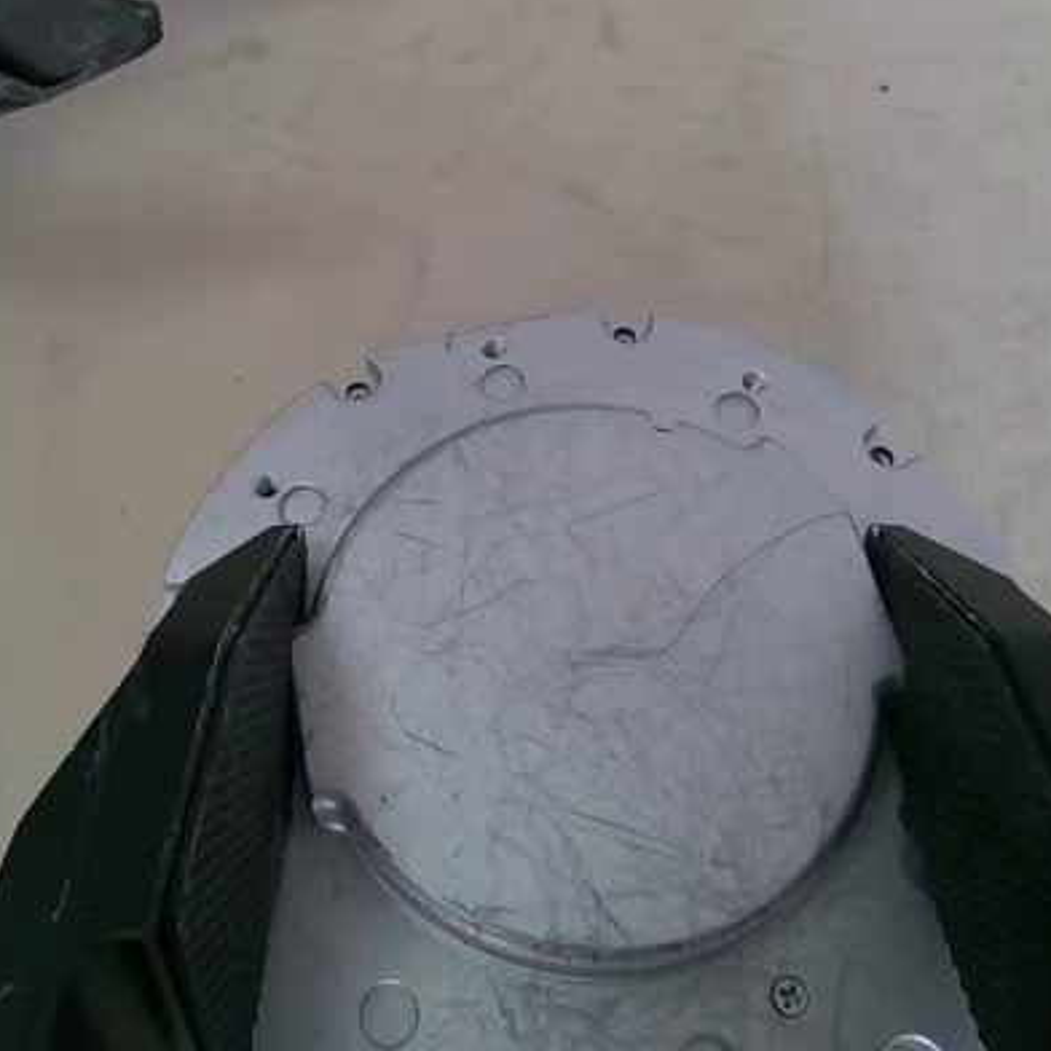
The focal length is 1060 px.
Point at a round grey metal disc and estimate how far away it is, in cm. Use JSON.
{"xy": [596, 650], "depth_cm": 9.3}
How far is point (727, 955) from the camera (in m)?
0.081
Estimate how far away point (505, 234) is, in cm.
18.4
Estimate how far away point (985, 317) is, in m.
0.170
